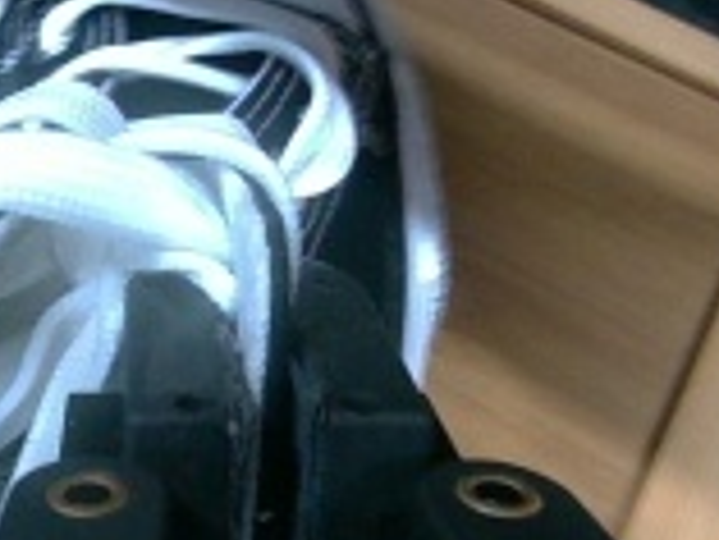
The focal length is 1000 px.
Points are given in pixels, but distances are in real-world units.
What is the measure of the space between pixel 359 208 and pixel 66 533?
3.64 inches

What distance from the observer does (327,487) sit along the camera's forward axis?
0.080 meters

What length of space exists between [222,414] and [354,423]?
10 millimetres

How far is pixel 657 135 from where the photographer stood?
0.272 meters

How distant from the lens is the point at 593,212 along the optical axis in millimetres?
247

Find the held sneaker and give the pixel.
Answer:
(176, 112)

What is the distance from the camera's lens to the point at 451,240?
9.05 inches

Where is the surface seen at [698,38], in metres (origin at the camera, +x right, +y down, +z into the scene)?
(0.089, -0.063, 0.299)

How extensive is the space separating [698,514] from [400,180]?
0.088 metres

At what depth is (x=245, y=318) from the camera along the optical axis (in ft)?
0.315

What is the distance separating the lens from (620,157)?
262mm

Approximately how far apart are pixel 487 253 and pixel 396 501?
15.4 cm

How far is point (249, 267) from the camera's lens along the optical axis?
0.099 metres

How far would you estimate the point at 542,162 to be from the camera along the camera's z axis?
10.02 inches

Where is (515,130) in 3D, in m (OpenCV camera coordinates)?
(0.036, -0.034, 0.259)
